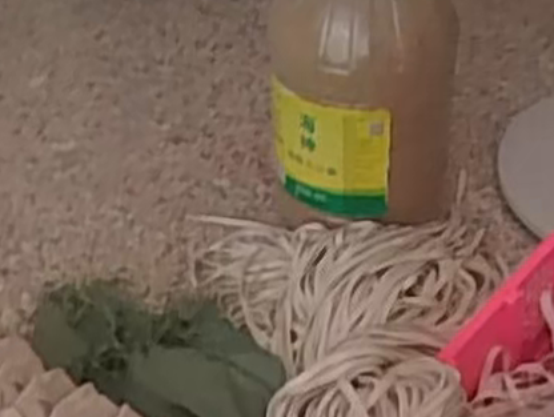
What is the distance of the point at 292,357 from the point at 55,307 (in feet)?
0.817

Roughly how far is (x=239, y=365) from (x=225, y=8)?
85.3 centimetres

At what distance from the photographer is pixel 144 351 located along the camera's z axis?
1.064 metres

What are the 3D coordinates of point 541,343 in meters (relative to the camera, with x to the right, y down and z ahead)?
(0.301, 0.153, 1.154)

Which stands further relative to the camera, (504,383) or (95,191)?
(95,191)

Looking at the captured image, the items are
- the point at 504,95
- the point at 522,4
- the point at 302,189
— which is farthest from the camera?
the point at 522,4

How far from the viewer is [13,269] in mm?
1194

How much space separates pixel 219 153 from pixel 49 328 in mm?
435

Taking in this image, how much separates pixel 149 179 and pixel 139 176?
15mm

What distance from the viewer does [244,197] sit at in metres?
1.351

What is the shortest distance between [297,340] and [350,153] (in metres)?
0.224

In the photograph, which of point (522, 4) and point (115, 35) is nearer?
point (115, 35)

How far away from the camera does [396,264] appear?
1.142 metres

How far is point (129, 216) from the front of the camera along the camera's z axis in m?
1.278

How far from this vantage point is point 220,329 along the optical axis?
44.40 inches

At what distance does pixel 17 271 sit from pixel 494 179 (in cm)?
66.6

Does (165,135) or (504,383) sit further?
(165,135)

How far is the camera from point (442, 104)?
4.034 feet

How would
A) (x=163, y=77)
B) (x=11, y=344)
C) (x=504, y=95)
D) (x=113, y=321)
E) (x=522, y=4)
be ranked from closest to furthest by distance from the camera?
1. (x=11, y=344)
2. (x=113, y=321)
3. (x=163, y=77)
4. (x=504, y=95)
5. (x=522, y=4)

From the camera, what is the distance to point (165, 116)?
1.455 meters

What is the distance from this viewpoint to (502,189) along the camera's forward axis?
4.694 feet

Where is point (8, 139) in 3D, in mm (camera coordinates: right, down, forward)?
(-352, -91, 1389)

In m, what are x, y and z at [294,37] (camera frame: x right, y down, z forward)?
(0.020, -0.189, 1.140)
